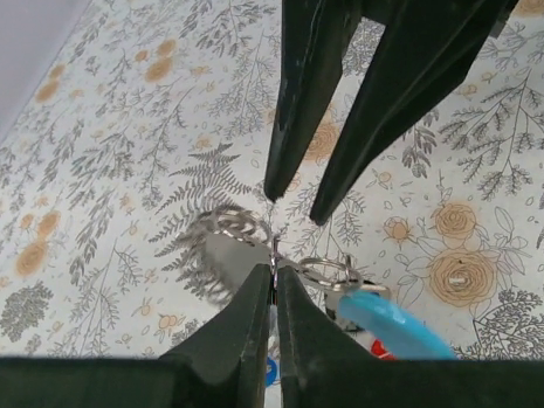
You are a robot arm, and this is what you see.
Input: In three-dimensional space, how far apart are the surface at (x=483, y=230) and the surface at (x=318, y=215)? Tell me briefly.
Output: 193 mm or so.
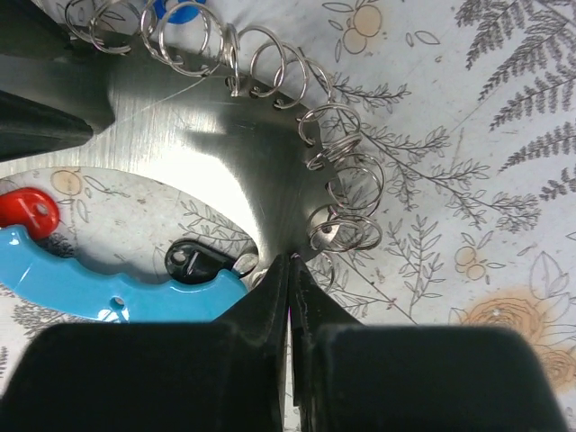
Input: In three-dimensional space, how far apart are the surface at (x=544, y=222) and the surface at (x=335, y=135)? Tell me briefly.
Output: 98 mm or so.
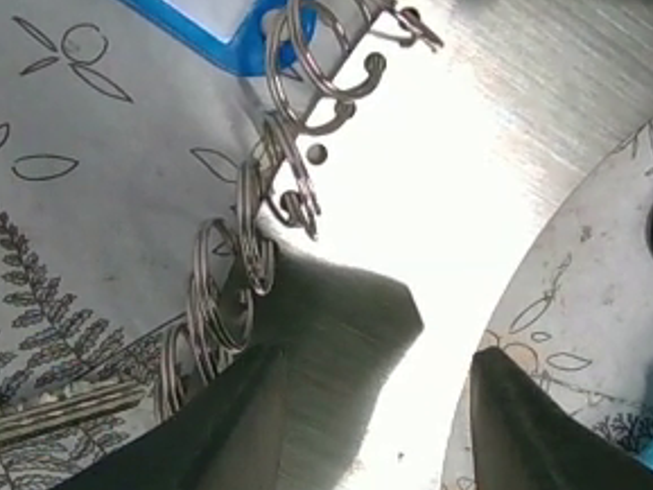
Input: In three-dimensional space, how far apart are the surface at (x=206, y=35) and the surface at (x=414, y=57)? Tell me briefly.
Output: 37 mm or so.
